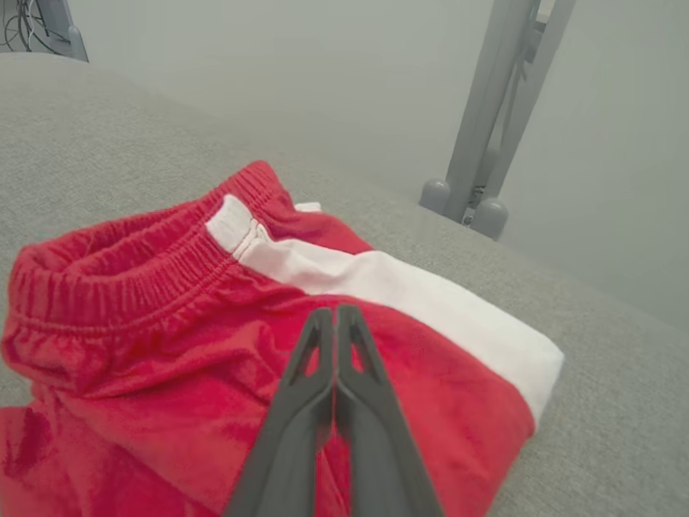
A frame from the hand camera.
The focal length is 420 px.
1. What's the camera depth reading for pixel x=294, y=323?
144 mm
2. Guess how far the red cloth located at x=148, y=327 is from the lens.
125 mm
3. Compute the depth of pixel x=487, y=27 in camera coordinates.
456 mm
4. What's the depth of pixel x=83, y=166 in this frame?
271 mm
